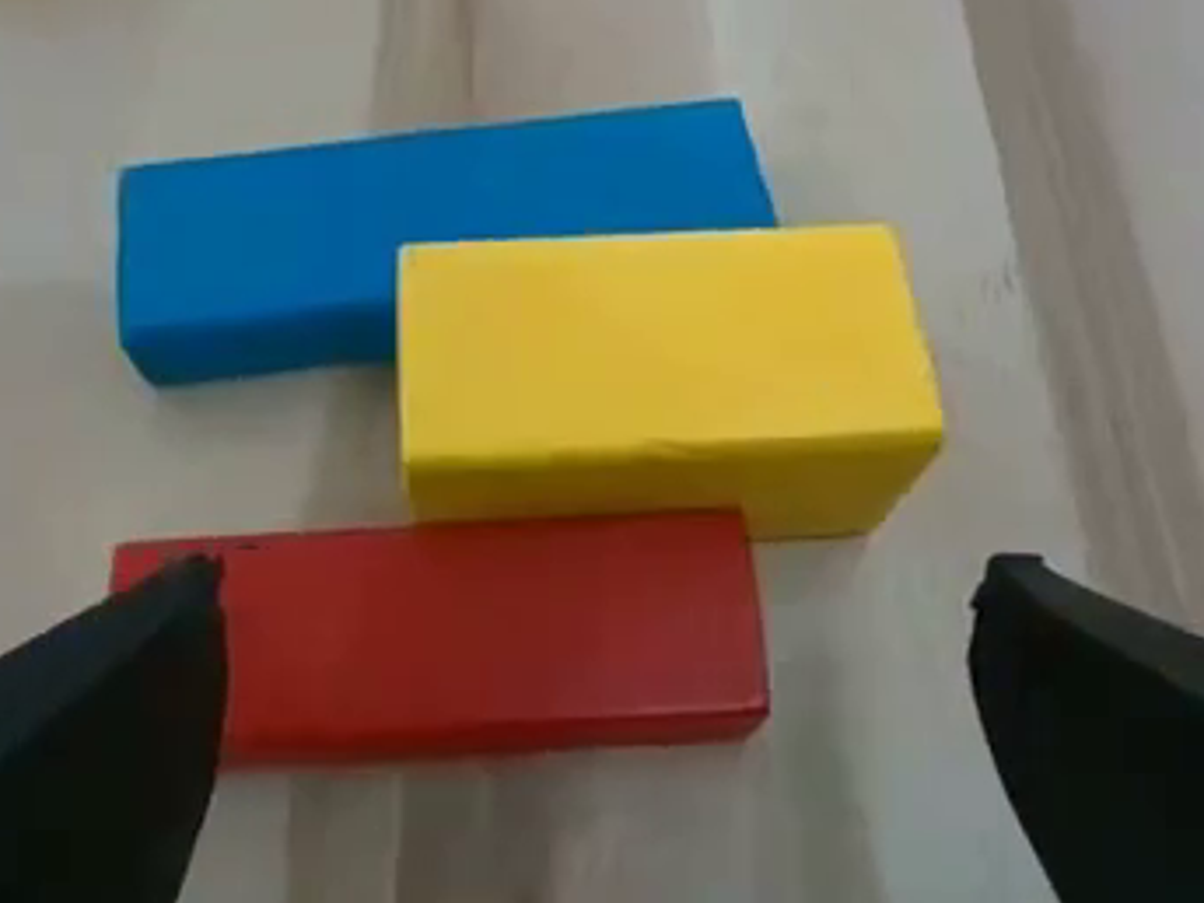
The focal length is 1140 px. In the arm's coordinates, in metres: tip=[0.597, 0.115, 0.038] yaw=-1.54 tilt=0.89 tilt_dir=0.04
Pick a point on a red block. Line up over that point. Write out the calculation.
Red block: at (460, 638)
Spot straight below the gripper: (595, 676)
Error right in the image ~ -0.016 m
Error up in the image ~ 0.003 m
Image right, in the arm's axes = (cos(yaw), sin(yaw)) = (cos(-1.54), sin(-1.54)) = (0.031, -1.000)
Image up, in the arm's axes = (-sin(yaw), cos(yaw)) = (1.000, 0.031)
Move = error right * image right + error up * image up = -0.016 * (0.031, -1.000) + 0.003 * (1.000, 0.031) = (0.003, 0.016) m
Goal = tip + move = (0.597, 0.115) + (0.003, 0.016) = (0.600, 0.131) m
Distance to move = sqrt(0.003**2 + 0.016**2) = 0.016 m
Lined up already (within 0.02 m)? 0.016 < 0.02, so yes
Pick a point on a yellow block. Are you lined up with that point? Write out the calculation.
Yellow block: at (670, 372)
Spot straight below the gripper: (595, 676)
Error right in the image ~ 0.008 m
Error up in the image ~ 0.029 m
Image right, in the arm's axes = (cos(yaw), sin(yaw)) = (cos(-1.54), sin(-1.54)) = (0.031, -1.000)
Image up, in the arm's axes = (-sin(yaw), cos(yaw)) = (1.000, 0.031)
Move = error right * image right + error up * image up = 0.008 * (0.031, -1.000) + 0.029 * (1.000, 0.031) = (0.029, -0.007) m
Goal = tip + move = (0.597, 0.115) + (0.029, -0.007) = (0.626, 0.108) m
Distance to move = sqrt(0.029**2 + (-0.007)**2) = 0.030 m
Lined up (within 0.02 m)? 0.030 >= 0.02, so no
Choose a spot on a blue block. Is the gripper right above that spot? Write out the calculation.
Blue block: at (264, 236)
Spot straight below the gripper: (595, 676)
Error right in the image ~ -0.043 m
Error up in the image ~ 0.058 m
Image right, in the arm's axes = (cos(yaw), sin(yaw)) = (cos(-1.54), sin(-1.54)) = (0.031, -1.000)
Image up, in the arm's axes = (-sin(yaw), cos(yaw)) = (1.000, 0.031)
Move = error right * image right + error up * image up = -0.043 * (0.031, -1.000) + 0.058 * (1.000, 0.031) = (0.057, 0.045) m
Goal = tip + move = (0.597, 0.115) + (0.057, 0.045) = (0.654, 0.160) m
Distance to move = sqrt(0.057**2 + 0.045**2) = 0.073 m
Lined up (within 0.02 m)? 0.073 >= 0.02, so no
